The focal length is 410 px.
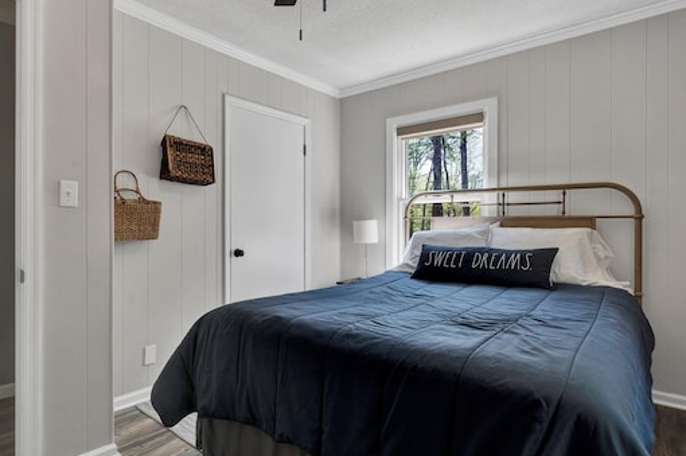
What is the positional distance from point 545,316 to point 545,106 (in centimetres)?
202

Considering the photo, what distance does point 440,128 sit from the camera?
146 inches

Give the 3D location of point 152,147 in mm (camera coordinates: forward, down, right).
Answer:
(2787, -550, -1298)

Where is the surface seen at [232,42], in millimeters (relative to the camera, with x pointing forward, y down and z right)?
(3215, -1447, -868)

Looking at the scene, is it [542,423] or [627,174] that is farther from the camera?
[627,174]

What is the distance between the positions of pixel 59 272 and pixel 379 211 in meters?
2.80

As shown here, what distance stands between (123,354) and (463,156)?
3.03 meters

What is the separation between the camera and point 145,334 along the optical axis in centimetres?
275

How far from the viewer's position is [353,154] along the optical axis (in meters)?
4.31

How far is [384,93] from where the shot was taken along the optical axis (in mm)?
4092

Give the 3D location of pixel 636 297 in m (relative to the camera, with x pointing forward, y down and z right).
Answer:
(2.75, 0.45, 1.90)

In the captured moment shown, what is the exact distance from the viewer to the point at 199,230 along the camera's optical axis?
3054 millimetres

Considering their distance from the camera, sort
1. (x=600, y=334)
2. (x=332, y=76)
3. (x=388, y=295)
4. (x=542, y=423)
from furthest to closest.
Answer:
(x=332, y=76) → (x=388, y=295) → (x=600, y=334) → (x=542, y=423)

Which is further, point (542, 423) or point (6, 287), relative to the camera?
point (6, 287)

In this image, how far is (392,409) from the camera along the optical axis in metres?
1.26

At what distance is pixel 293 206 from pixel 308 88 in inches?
46.7

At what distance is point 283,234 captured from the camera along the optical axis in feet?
12.3

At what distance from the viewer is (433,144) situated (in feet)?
12.7

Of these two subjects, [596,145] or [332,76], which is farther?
[332,76]

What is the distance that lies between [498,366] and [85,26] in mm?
2284

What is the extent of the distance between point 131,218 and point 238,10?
154 cm

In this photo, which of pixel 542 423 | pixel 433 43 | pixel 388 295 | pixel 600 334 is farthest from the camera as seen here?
pixel 433 43

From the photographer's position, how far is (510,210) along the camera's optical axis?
10.9ft
